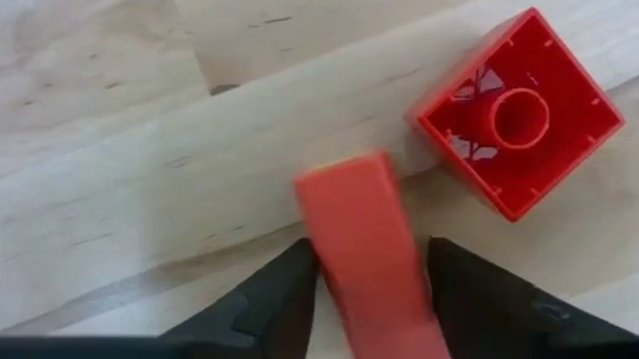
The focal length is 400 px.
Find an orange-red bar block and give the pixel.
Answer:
[365, 278]

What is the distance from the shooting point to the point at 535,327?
0.190ft

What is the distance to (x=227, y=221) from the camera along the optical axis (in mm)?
99

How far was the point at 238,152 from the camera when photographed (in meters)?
0.096

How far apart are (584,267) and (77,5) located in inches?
5.46

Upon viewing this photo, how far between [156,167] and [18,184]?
0.109 feet

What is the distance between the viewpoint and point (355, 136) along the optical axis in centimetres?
9.5

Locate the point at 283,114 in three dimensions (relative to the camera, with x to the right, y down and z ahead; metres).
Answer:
(-0.008, -0.015, 0.094)

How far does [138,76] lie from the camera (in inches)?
3.66

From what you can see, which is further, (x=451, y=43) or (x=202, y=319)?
(x=451, y=43)

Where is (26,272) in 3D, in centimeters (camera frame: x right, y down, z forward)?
(-7.4, 2.3, 10.2)

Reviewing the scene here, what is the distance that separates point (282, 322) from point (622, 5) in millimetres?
103

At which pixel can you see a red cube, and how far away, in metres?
(518, 113), 0.076 metres

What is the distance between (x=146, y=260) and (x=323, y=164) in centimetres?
5.1

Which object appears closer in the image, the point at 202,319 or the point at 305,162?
the point at 202,319

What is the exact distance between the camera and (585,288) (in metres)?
0.102

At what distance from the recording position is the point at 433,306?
93 mm

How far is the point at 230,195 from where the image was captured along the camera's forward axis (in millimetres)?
98
